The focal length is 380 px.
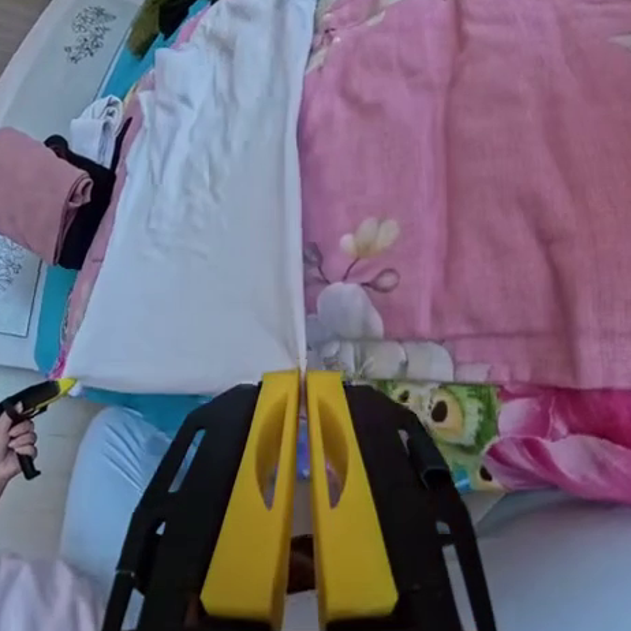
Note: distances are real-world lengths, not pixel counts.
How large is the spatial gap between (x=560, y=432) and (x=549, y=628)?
0.344ft

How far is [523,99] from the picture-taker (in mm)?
199

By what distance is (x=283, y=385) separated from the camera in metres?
0.109

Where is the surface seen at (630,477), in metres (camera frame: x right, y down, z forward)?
(0.158, 0.073, 0.140)

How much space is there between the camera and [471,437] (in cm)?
21.0

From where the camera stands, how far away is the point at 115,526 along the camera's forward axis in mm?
489

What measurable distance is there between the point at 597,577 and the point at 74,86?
2.314 metres

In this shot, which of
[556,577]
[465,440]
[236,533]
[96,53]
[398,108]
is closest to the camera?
[236,533]

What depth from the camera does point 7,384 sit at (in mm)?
1345

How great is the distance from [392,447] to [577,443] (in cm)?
15.0

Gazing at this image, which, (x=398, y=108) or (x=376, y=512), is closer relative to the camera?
(x=376, y=512)

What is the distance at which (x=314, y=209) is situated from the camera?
1.040 feet

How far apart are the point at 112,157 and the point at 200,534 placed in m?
1.129

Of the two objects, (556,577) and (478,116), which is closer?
(556,577)

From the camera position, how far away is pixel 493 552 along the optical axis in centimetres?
20.2

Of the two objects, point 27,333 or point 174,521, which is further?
point 27,333

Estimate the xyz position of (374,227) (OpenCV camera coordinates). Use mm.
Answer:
(42, -63, 268)

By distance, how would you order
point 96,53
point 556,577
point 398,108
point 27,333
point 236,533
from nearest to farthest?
1. point 236,533
2. point 556,577
3. point 398,108
4. point 27,333
5. point 96,53

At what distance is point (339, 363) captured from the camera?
0.289 meters

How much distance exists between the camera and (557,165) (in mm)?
178

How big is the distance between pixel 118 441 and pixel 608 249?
2.456 ft

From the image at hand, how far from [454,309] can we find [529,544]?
153mm

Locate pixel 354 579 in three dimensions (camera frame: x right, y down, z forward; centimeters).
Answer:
(0.7, 4.6, 5.6)
